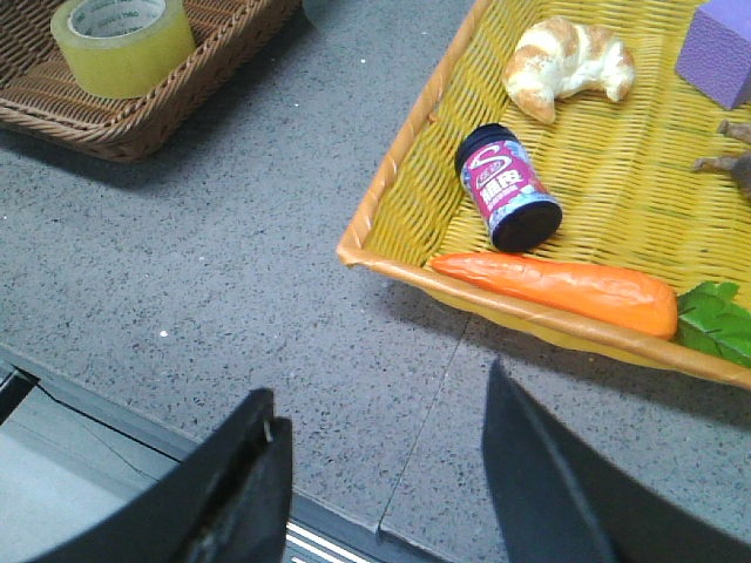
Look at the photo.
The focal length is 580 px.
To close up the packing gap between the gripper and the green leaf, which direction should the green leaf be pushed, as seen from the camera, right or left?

Left

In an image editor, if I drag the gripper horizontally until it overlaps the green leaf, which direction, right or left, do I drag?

Right

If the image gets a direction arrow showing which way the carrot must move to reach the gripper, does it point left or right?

Left

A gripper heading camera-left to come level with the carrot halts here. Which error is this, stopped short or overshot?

Overshot

